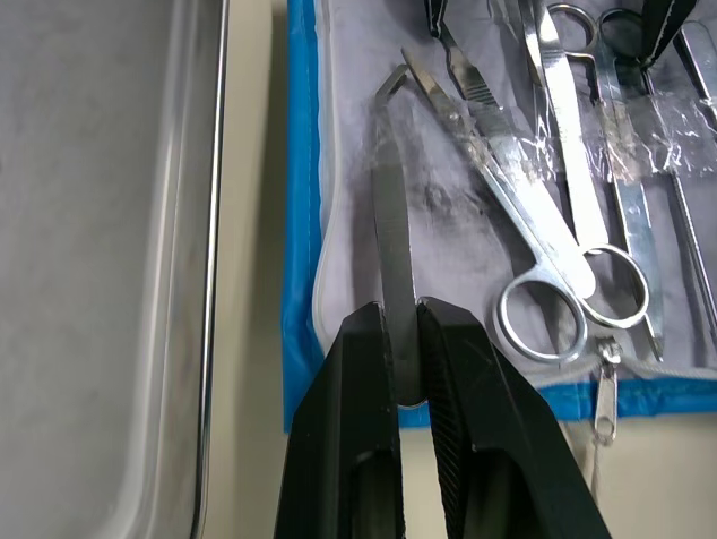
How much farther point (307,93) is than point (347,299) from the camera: 1 inch.
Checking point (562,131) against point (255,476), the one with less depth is point (255,476).
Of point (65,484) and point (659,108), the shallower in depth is point (65,484).
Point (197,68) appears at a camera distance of 7 inches.
